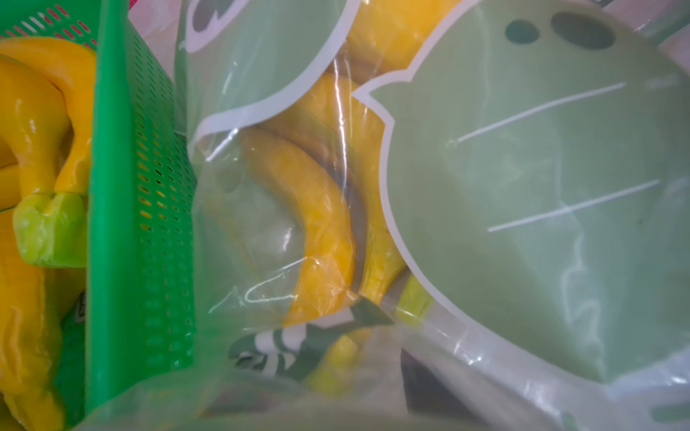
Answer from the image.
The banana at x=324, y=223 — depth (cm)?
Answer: ~12 cm
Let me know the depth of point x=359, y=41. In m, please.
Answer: ~0.09 m
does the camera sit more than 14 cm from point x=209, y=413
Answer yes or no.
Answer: no
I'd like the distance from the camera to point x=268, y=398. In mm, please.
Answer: ~73 mm
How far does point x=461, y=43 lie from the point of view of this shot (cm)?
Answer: ~9 cm
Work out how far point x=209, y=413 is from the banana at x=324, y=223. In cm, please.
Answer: ~7 cm
